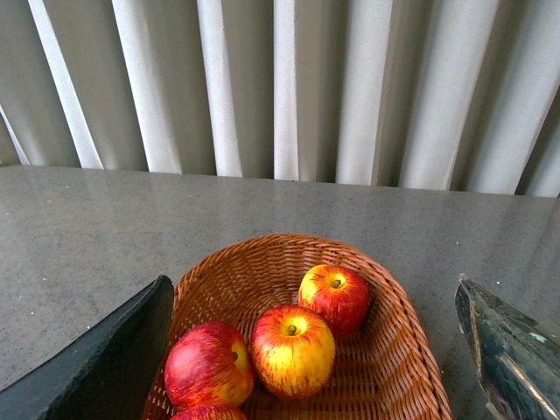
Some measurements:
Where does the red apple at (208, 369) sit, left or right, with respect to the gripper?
From what I can see, left.

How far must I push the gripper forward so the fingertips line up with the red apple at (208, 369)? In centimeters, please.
Around 8 centimeters forward.

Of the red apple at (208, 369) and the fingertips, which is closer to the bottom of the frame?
The red apple at (208, 369) is nearer the bottom of the frame than the fingertips.

